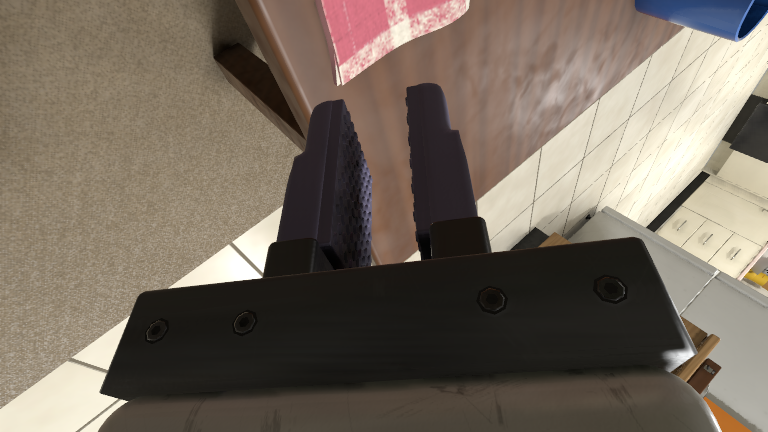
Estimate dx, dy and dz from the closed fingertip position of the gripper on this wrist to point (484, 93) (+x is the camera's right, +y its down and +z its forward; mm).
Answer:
(79, -72, 177)

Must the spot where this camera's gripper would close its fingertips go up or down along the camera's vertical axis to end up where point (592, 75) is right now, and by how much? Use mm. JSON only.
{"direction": "up", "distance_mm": 122}

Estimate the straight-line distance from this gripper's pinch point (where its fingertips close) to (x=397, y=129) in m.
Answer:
0.143

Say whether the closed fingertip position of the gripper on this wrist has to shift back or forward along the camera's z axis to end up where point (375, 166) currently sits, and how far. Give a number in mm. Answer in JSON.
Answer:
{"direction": "forward", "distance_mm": 146}

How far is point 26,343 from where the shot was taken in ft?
2.092

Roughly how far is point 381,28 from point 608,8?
0.265 m

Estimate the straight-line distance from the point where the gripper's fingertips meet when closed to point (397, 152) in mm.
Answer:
154

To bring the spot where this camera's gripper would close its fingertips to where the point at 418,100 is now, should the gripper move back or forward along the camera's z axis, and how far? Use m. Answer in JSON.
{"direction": "back", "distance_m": 0.022}

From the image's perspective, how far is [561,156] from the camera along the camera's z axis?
1.617 meters

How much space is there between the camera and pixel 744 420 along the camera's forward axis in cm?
165.3

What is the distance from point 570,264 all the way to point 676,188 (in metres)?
5.029

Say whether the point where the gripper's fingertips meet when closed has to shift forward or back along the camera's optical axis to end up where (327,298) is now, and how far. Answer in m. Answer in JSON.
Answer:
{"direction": "back", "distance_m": 0.060}

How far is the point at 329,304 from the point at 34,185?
65.1 centimetres

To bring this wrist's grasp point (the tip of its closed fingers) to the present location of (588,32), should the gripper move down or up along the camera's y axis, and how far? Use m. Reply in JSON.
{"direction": "up", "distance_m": 0.142}

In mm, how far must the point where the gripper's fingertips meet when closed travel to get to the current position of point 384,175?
158

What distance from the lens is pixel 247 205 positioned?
75.8 centimetres

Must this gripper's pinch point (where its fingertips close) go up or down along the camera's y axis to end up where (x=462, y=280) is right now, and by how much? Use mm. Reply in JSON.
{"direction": "down", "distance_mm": 37}

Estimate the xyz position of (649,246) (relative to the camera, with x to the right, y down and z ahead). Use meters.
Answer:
(1.505, 0.173, 2.184)

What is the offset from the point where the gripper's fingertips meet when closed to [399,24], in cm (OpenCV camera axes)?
(0.8, -8.0, 8.4)

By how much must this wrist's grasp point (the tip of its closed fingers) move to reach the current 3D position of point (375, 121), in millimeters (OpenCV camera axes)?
(-7, -36, 121)
